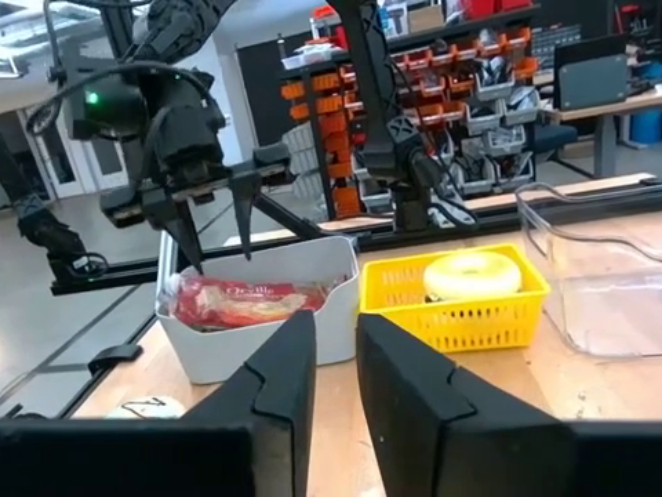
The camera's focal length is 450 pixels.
Only counting the approach direction, the bag at (240,298) is forward of the fingertip plane by 12.2 inches.
To be in line with the bag at (240,298), the fingertips should slide 2.4 inches left.
